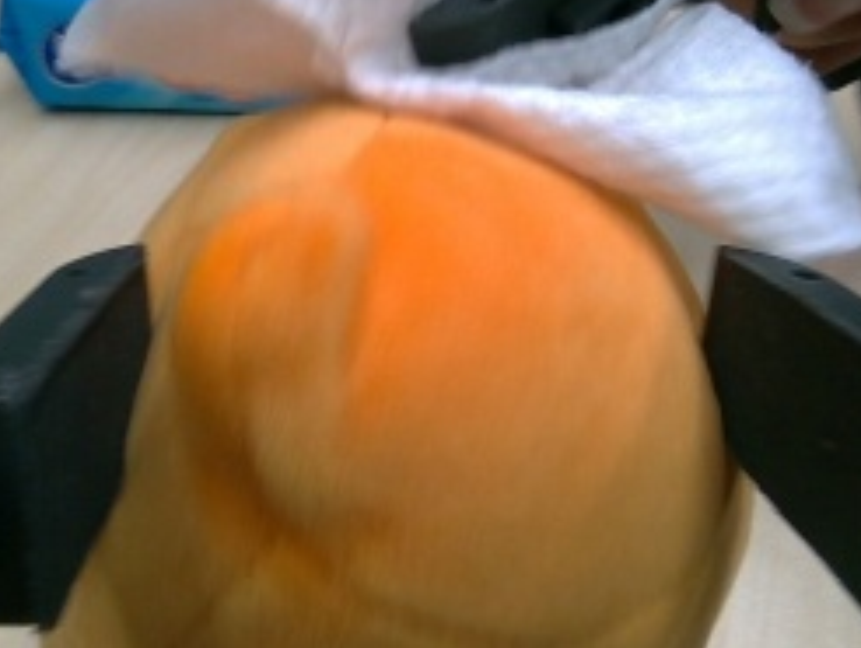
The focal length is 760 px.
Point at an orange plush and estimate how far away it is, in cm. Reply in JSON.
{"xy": [435, 481], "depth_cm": 7.3}
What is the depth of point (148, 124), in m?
0.33
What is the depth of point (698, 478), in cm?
8.3
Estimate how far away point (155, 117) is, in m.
0.33
